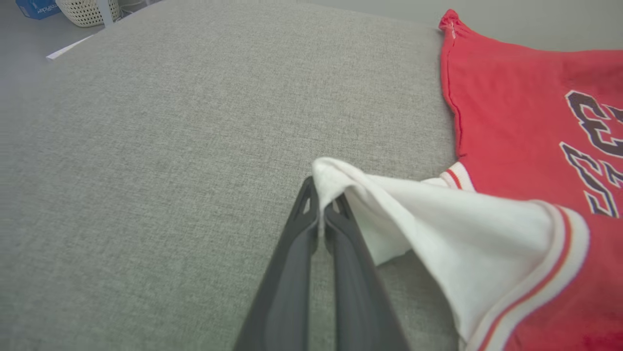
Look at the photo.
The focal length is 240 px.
What's the depth to pixel (x=446, y=328), in centimeters? Roughly is fine.
Answer: approximately 11 cm
farther from camera: pixel (x=88, y=337) than the point located at (x=145, y=171)?
Answer: nope
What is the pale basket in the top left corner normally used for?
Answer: It is normally used for holding or storing things.
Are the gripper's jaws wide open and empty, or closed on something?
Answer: The jaws are closed on something.
distance pixel (x=132, y=120) and the point located at (x=145, y=171)
Measure in centimeters. Roughly is fine.
Answer: approximately 5 cm
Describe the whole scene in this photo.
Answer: A dark two-fingered gripper is pinching a white piece of fabric with red stripes over a grey surface. A red garment with dark, white-edged markings lies on the right. A pale basket and a blue box are partly visible in the top left corner.
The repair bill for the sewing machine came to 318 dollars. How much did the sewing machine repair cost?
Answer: 318 dollars
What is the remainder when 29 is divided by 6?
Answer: The remainder is 5.
